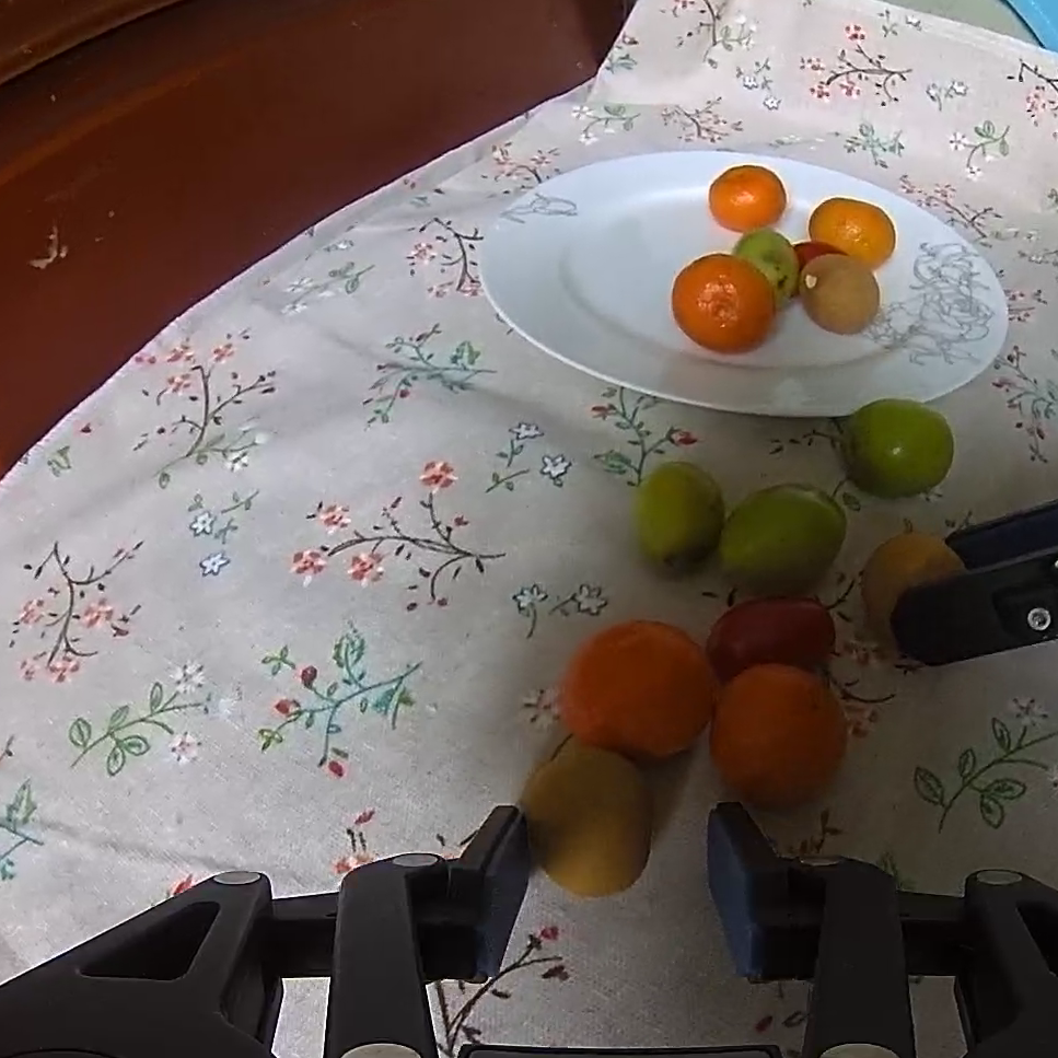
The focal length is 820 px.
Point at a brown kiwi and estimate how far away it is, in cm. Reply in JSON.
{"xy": [590, 816], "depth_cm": 14.8}
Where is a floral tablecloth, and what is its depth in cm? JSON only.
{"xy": [182, 585], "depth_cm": 21.3}
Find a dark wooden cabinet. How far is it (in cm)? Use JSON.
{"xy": [182, 126], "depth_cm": 22.7}
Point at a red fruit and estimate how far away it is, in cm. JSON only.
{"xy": [771, 632], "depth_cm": 18.3}
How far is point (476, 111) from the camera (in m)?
0.354
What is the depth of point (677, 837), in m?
0.171
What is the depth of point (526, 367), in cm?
26.6
